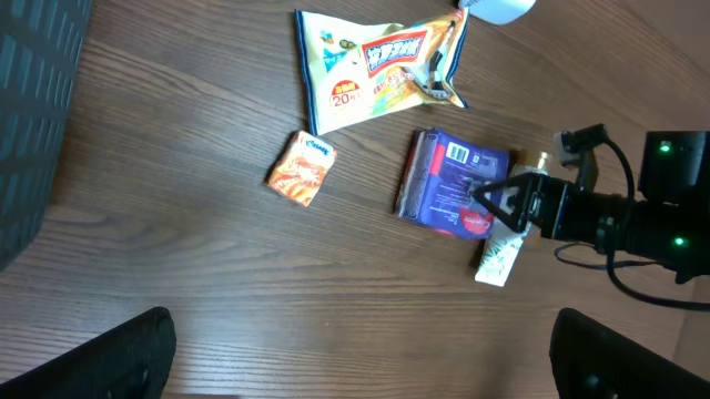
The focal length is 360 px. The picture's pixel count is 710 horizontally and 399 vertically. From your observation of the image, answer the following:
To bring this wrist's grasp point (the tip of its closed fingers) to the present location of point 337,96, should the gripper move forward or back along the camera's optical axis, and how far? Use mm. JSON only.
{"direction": "forward", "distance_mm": 301}

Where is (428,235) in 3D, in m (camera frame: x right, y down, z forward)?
(0.104, 0.050, 0.516)

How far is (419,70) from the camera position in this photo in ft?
1.412

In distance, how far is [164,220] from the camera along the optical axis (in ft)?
1.242

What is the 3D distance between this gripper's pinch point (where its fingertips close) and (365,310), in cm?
41.2

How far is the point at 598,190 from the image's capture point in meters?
0.655

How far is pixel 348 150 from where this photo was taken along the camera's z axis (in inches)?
17.77

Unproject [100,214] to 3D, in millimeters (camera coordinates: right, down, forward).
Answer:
(-254, 14, 355)

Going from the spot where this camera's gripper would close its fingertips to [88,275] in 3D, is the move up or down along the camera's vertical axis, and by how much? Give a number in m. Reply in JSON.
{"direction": "down", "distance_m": 0.042}

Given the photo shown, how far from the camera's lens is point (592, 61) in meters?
0.606

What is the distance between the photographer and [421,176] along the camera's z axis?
455mm

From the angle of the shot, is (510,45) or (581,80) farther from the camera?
(581,80)

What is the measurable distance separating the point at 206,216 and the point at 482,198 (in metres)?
0.318

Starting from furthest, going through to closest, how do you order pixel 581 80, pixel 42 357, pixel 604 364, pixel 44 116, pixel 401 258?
pixel 581 80
pixel 401 258
pixel 42 357
pixel 44 116
pixel 604 364

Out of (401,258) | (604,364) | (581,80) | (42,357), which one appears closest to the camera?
(604,364)

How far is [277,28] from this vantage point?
1.311 ft

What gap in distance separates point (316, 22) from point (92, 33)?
0.217 meters

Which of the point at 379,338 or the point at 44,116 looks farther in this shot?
the point at 379,338

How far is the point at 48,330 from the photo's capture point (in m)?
0.350

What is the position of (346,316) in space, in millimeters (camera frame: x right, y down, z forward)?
(-13, 154, 479)

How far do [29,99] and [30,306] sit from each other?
233mm

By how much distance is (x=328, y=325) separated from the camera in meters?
0.470

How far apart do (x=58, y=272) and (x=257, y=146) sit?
230 millimetres

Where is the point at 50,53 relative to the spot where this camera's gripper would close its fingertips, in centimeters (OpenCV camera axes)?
(-20.0, -13.0, 13.9)

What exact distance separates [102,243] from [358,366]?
34.7 cm

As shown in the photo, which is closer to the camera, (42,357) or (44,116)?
(44,116)

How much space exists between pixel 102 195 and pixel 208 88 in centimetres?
15.0
